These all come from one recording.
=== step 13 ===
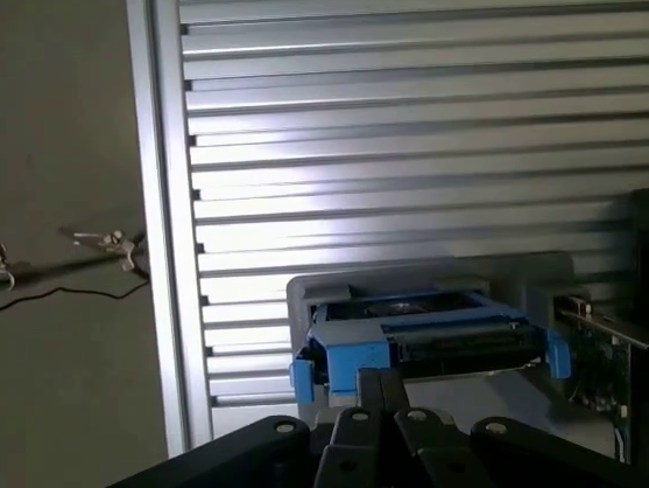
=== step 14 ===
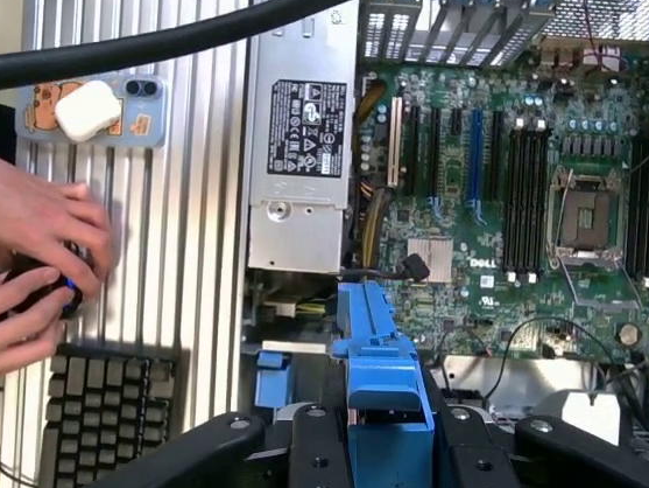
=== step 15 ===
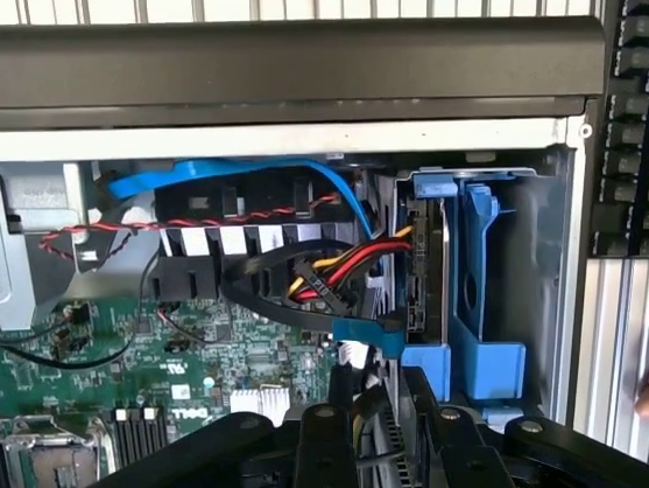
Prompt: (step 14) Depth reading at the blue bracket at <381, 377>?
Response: roughly 11.3 cm

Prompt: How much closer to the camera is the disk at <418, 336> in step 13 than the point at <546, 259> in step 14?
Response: 24.8 cm

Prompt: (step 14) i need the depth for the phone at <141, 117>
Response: roughly 47.7 cm

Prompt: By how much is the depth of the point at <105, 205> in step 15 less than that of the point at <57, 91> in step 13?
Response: 100.9 cm

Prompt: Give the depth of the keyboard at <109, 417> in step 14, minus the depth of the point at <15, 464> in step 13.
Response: -81.5 cm

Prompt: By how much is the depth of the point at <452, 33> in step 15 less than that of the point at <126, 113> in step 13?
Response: 104.2 cm

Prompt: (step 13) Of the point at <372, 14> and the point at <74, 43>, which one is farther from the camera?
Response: the point at <74, 43>

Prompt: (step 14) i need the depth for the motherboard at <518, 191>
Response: roughly 45.1 cm

